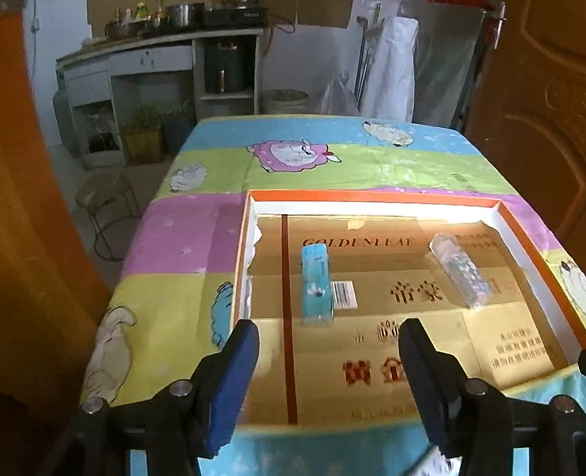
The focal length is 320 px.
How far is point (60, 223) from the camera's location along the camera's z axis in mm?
187

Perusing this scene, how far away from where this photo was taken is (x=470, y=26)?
99.4cm

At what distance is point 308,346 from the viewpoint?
0.219m

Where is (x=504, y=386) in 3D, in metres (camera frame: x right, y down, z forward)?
(0.161, 0.117, 0.186)

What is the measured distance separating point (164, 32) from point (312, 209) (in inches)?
59.99

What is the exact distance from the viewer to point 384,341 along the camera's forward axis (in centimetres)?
22.1

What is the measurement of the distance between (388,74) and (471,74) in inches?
15.09

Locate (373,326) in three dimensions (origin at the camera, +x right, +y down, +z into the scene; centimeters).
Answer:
(6.1, 6.8, 23.0)

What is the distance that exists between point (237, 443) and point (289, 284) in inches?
5.29

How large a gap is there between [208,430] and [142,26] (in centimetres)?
180.6

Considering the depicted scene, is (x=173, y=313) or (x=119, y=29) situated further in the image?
(x=119, y=29)

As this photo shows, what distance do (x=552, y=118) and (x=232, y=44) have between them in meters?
1.459

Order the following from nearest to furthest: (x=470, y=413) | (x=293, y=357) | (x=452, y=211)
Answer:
(x=470, y=413) < (x=293, y=357) < (x=452, y=211)

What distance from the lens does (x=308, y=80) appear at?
184.4 centimetres

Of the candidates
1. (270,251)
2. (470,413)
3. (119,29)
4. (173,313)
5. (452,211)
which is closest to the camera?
(470,413)

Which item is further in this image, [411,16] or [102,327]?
[411,16]

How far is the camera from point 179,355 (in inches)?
8.37

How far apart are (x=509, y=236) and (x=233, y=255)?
30.2cm

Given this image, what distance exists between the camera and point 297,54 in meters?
1.733

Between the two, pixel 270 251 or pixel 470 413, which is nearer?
pixel 470 413

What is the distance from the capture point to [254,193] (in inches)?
12.45

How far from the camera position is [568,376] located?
0.590 feet

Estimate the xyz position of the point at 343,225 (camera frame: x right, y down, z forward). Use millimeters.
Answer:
(52, -13, 325)
